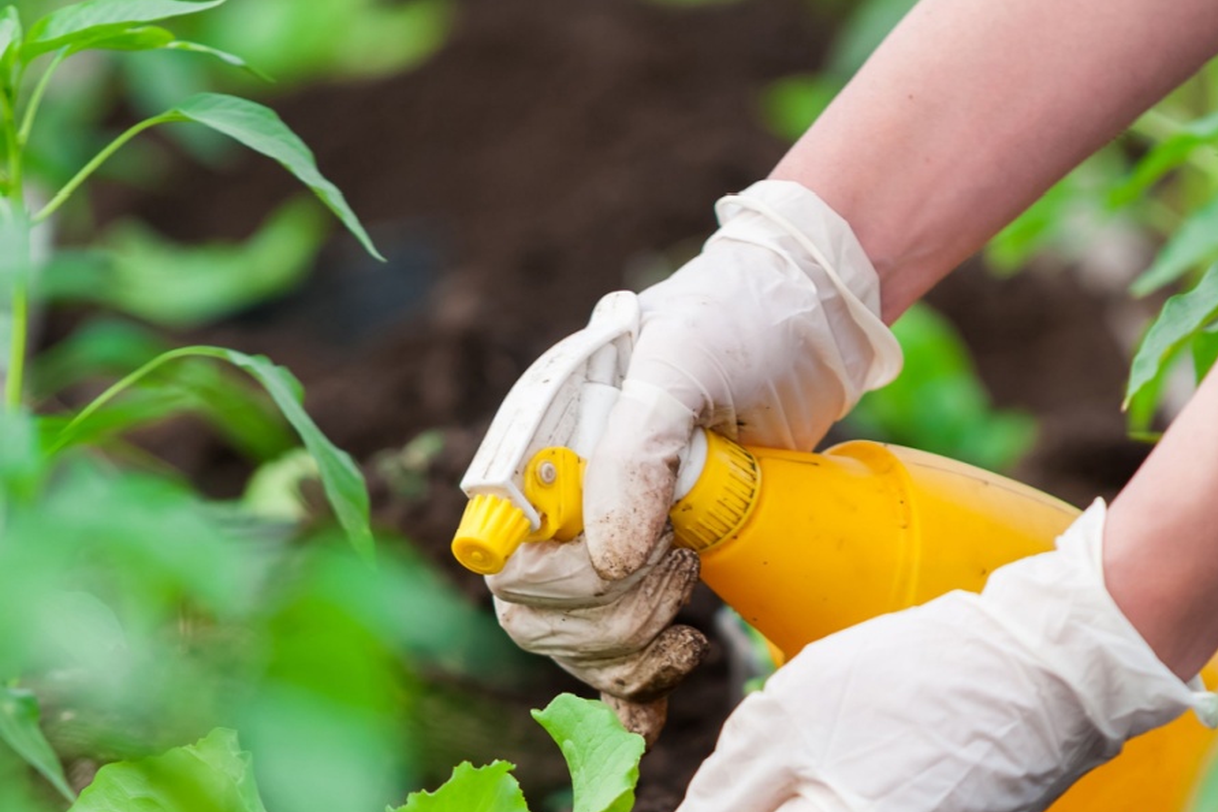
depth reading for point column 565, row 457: 32.1 inches
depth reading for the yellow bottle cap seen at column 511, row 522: 31.4 inches
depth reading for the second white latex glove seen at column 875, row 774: 30.1 inches
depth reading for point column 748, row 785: 30.7 inches
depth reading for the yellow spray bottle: 32.9 inches
